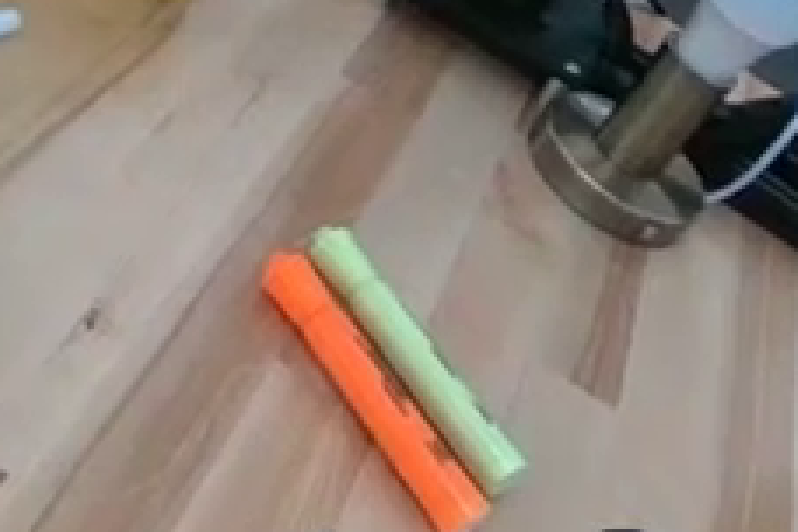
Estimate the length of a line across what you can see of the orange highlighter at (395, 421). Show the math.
True size: about 12.3 cm
Edges: (276, 254), (471, 528)
Size in pixels = sqrt((471 - 276)^2 + (528 - 254)^2) = 336 px
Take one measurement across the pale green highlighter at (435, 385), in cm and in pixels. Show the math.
True size: about 11.9 cm
Edges: (316, 232), (509, 481)
Size in pixels = sqrt((509 - 316)^2 + (481 - 232)^2) = 315 px
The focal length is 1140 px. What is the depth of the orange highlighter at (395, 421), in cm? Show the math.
Depth = focal length * true size / size in pixels = 1140 * 12.3 / 336 = 41.7 cm
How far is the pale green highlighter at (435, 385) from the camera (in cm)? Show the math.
Depth = focal length * true size / size in pixels = 1140 * 11.9 / 315 = 43.1 cm
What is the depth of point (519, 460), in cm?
40.0
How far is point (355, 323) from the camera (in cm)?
42.0
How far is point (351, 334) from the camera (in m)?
0.405
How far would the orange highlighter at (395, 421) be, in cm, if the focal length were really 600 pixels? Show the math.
Depth = focal length * true size / size in pixels = 600 * 12.3 / 336 = 22.0 cm
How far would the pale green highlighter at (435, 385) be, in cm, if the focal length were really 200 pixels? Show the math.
Depth = focal length * true size / size in pixels = 200 * 11.9 / 315 = 7.6 cm
